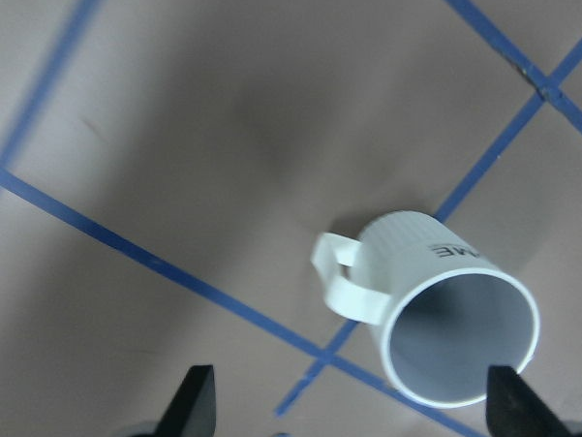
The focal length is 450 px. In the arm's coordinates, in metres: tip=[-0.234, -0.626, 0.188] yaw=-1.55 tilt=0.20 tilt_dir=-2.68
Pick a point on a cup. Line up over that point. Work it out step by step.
Cup: pixel (401, 296)
Going straight down, the gripper lands at: (306, 220)
Offset right in the image ≈ 0.045 m
Offset up in the image ≈ -0.014 m
Image right, in the arm's axes = (cos(yaw), sin(yaw)) = (cos(-1.55), sin(-1.55)) = (0.021, -1.000)
Image up, in the arm's axes = (-sin(yaw), cos(yaw)) = (1.000, 0.021)
Move = offset right · image right + offset up · image up = 0.045 · (0.021, -1.000) + (-0.014) · (1.000, 0.021) = (-0.013, -0.045) m
Goal = tip + move = (-0.234, -0.626) + (-0.013, -0.045) = (-0.247, -0.671) m
Distance to move = √((-0.013)² + (-0.045)²) = 0.047 m
Already lined up (within 0.02 m)? 0.047 ≥ 0.02, so no
